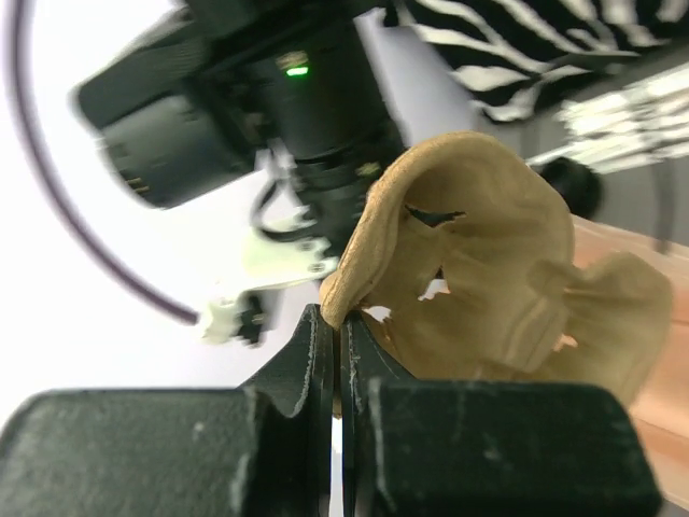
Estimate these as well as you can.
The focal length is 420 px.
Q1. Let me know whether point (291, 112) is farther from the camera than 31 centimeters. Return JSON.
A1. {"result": false}

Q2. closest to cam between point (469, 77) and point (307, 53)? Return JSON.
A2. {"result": "point (307, 53)"}

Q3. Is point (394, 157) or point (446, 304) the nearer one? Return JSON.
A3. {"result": "point (446, 304)"}

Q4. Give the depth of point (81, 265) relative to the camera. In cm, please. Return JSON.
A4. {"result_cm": 62.3}

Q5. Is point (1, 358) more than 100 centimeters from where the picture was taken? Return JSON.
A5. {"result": false}

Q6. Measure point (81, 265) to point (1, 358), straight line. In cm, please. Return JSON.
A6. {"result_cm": 16.3}

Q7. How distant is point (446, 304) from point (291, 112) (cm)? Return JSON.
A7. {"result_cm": 10.0}

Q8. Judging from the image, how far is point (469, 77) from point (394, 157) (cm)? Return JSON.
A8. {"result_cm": 61.7}

